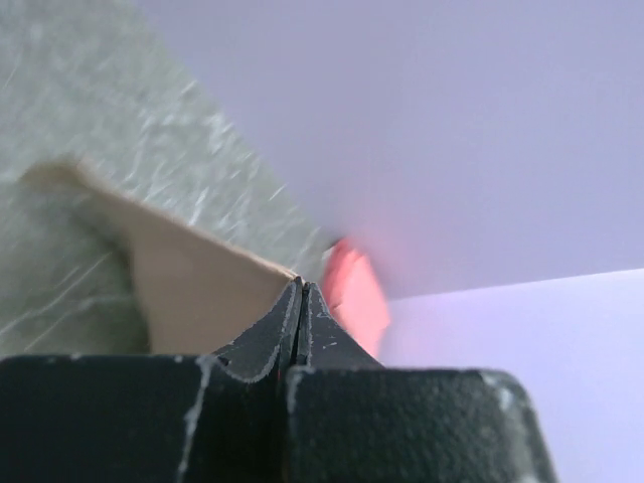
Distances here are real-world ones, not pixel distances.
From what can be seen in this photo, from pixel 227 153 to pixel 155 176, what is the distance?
18.3 centimetres

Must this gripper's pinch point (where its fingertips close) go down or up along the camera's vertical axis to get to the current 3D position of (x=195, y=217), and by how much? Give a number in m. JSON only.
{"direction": "up", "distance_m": 0.061}

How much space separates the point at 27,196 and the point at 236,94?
0.40 m

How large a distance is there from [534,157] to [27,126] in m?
0.77

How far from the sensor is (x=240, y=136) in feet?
2.61

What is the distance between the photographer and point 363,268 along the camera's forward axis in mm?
999

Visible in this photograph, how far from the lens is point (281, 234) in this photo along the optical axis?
850 mm

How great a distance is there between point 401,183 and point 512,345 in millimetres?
467

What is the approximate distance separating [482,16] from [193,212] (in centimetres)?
52.4

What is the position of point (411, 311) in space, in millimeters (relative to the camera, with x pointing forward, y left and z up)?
(1122, -258, -192)

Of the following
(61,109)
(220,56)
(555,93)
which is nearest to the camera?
(61,109)

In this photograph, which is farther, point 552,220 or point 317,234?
point 317,234

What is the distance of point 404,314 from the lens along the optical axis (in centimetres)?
112.7

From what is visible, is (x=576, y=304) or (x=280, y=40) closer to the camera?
(x=280, y=40)

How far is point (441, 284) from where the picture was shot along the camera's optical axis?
106.7 cm

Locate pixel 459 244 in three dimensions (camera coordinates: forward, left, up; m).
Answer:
(0.923, -0.326, 0.000)

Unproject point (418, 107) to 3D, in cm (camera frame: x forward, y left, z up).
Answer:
(67.4, -16.8, 23.5)

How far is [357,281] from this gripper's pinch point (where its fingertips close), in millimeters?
822

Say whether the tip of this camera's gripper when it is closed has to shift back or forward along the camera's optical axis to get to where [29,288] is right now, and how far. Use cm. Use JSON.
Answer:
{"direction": "forward", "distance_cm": 28.5}

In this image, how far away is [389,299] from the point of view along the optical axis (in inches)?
46.41

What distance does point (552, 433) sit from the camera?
768 mm

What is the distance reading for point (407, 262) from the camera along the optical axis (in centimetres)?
102.1

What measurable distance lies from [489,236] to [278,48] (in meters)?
0.59

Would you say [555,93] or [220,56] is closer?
[555,93]

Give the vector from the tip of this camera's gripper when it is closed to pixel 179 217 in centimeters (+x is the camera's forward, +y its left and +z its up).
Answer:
(48.1, 22.0, 6.0)

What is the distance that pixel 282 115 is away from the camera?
29.32 inches

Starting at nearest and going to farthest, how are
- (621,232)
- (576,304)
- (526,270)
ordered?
(621,232) < (576,304) < (526,270)
